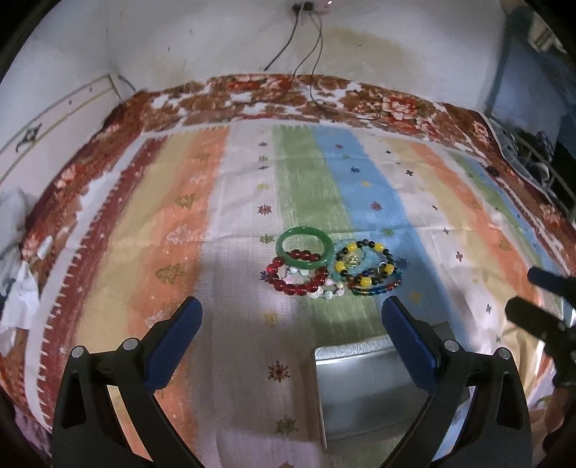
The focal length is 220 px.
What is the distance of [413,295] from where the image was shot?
26.2 cm

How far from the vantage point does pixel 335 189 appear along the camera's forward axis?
393 millimetres

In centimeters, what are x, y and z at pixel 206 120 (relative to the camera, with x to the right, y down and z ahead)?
(-26.3, -36.0, 57.7)

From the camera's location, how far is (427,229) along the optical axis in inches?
13.55

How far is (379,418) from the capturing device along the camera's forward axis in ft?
0.519

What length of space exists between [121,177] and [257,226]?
372 mm

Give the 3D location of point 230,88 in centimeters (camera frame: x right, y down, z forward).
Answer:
(-25.8, -62.7, 74.8)

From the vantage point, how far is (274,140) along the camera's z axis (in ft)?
1.650

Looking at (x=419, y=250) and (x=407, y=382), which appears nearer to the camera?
(x=407, y=382)

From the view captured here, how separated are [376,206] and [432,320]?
216 millimetres

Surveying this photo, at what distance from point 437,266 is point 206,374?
350mm

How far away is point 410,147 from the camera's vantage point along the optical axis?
0.580 metres

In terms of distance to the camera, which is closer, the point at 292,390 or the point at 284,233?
the point at 292,390

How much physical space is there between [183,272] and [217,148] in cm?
32.6

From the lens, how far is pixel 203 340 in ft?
0.669

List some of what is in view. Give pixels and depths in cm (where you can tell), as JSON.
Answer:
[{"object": "pale white bead bracelet", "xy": [326, 292]}, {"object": "open rectangular silver metal tin", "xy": [360, 389], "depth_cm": 18.2}, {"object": "striped pastel cloth", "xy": [223, 216], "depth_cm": 32.8}, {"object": "smooth green bangle", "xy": [305, 248]}, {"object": "red glass-bead bracelet", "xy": [297, 279]}]

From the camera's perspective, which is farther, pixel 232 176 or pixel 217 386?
pixel 232 176

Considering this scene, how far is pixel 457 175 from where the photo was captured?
1.680 feet
